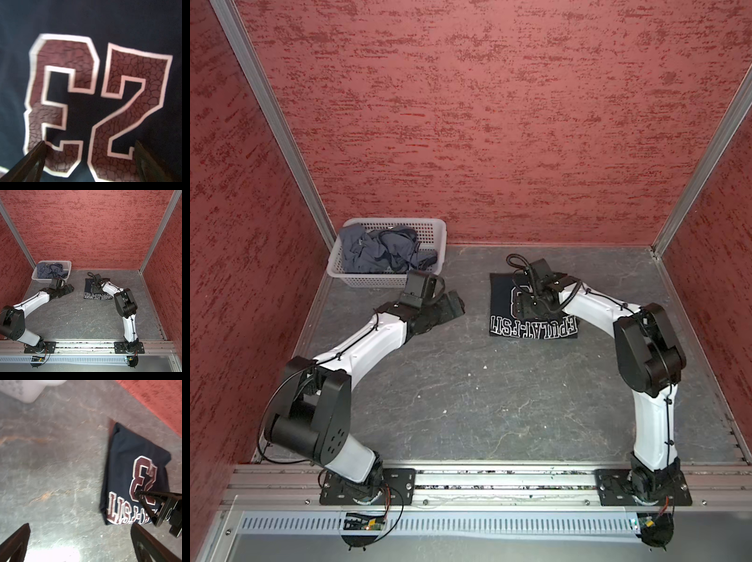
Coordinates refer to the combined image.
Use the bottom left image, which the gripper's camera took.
how do i move the hand so it points straight at the white perforated basket at column 30, row 391, left/right and up/down
=> 7.2 cm left, then 11.8 cm up
Along the approach direction, how far is the white perforated basket at column 30, row 391 past the fingertips?
=> 12.5 cm
